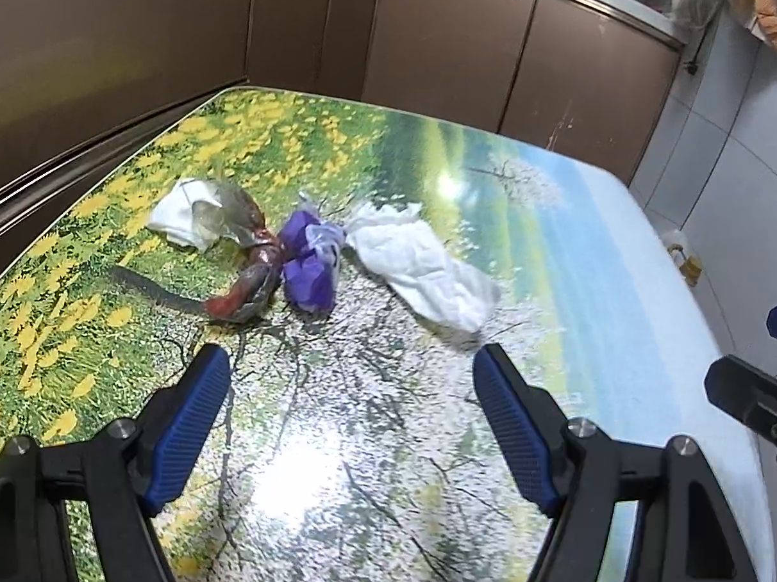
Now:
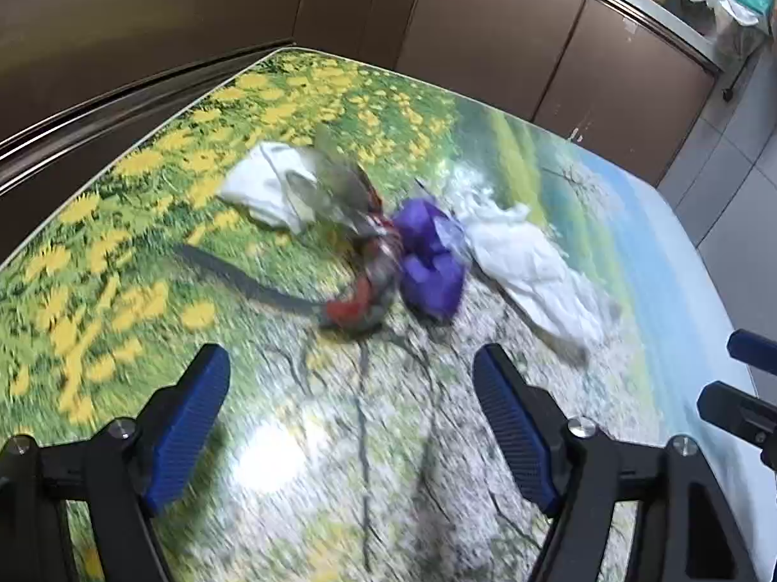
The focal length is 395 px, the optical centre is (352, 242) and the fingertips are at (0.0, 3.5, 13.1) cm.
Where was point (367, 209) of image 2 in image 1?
[251, 224]
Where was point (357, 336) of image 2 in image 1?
[237, 328]
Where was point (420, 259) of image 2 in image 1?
[297, 262]
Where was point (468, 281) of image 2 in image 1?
[352, 278]
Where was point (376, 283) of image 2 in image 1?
[245, 284]
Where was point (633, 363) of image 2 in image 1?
[543, 346]
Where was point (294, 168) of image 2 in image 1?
[204, 198]
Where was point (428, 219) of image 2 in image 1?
[303, 226]
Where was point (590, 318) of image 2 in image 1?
[475, 303]
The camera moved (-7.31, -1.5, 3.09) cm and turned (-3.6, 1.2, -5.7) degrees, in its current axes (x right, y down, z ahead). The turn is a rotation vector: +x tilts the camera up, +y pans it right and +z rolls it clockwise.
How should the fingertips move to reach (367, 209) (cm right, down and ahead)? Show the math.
Match in image 1: (251, 224)
Lens distortion: small
Corrected for the turn = (251, 224) rotated by (3.6, -1.2, 5.7) degrees = (245, 188)
Shift in x = 245 − 367 = -122 px
Pixels from centre = 245 − 352 = -107 px
Depth = (focal length × move right − pixels from centre × move ahead) ÷ shift = (395 × (-7.31) − (-107) × 3.09) ÷ (-122) = (-2887.45 − (-330.63)) ÷ (-122) = -2556.82 ÷ (-122) = 21.0 cm
Right of the camera = (x − centre x) × depth ÷ focal length = (367 − 352) × 21.0 ÷ 395 = 0.8 cm
Down from the camera = (y − centre y) × depth ÷ focal length = (209 − 242) × 21.0 ÷ 395 = -1.8 cm
From the fingertips = (right, down, depth) − fingertips = (0.8, -1.8, 21.0) − (0.0, 3.5, 13.1) = (0.8, -5.3, 7.9) cm
If I closed now, would that point be between the fingertips? no
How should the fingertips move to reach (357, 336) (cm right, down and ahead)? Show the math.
Match in image 1: (237, 328)
Lens distortion: small
Corrected for the turn = (237, 328) rotated by (3.6, -1.2, 5.7) degrees = (223, 291)
Shift in x = 223 − 357 = -134 px
Pixels from centre = 223 − 352 = -129 px
Depth = (focal length × move right − pixels from centre × move ahead) ÷ shift = (395 × (-7.31) − (-129) × 3.09) ÷ (-134) = (-2887.45 − (-398.61)) ÷ (-134) = -2488.84 ÷ (-134) = 18.6 cm
Right of the camera = (x − centre x) × depth ÷ focal length = (357 − 352) × 18.6 ÷ 395 = 0.2 cm
Down from the camera = (y − centre y) × depth ÷ focal length = (336 − 242) × 18.6 ÷ 395 = 4.4 cm
From the fingertips = (right, down, depth) − fingertips = (0.2, 4.4, 18.6) − (0.0, 3.5, 13.1) = (0.2, 0.9, 5.5) cm
If I closed now, would that point be between the fingertips? no
